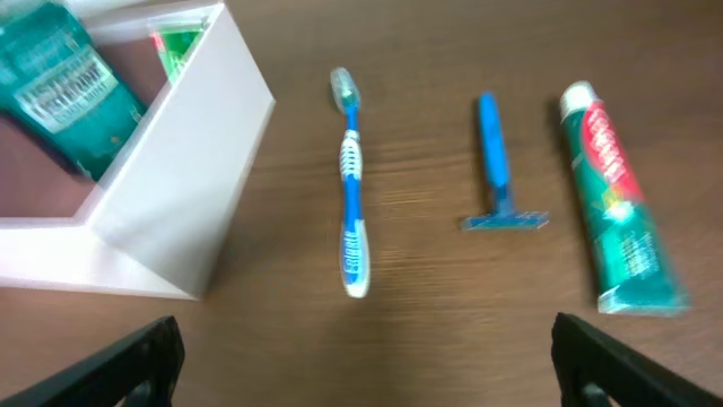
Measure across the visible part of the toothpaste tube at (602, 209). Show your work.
True size ≈ 13.0 cm
Endpoints: (561, 114), (647, 314)
Size in pixels = √((647 − 561)² + (314 − 114)²) = 218 px
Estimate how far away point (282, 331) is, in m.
0.212
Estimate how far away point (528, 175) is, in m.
0.234
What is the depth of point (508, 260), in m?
0.206
